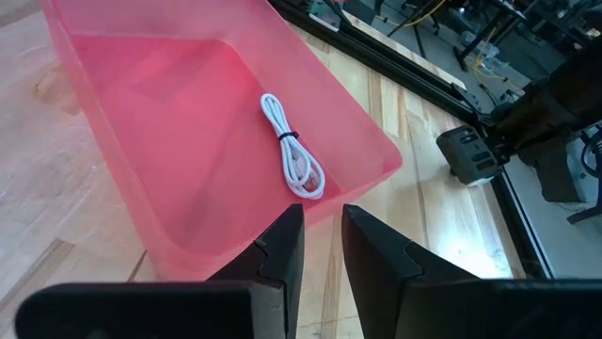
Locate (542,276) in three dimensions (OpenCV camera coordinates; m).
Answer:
(0.257, 0.113, 0.320)

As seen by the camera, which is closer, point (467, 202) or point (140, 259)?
point (140, 259)

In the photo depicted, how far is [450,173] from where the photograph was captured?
1.306 feet

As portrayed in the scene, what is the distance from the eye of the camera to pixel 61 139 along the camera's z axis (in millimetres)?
198

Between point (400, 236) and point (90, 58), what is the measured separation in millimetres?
281

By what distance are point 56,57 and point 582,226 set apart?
336.6 centimetres

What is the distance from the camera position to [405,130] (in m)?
0.416

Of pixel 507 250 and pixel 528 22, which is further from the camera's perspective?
pixel 528 22

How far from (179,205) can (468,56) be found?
4.347m

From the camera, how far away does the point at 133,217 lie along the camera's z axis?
0.187 metres

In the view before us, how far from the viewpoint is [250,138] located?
274mm

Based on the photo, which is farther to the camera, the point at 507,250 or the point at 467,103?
the point at 467,103

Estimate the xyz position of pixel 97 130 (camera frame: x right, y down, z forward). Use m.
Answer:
(-0.134, -0.025, 0.203)

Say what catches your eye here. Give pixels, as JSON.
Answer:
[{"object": "whitish cord", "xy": [293, 161]}]

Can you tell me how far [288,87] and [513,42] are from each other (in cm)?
451.9

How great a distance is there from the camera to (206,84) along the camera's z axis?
29.3 cm

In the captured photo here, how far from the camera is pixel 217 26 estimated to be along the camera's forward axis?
0.334 metres

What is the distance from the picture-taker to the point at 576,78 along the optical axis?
242 mm
